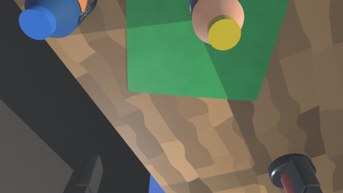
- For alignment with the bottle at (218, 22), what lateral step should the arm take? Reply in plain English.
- Should be 27 mm right.
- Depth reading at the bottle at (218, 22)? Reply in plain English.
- 229 mm or so.
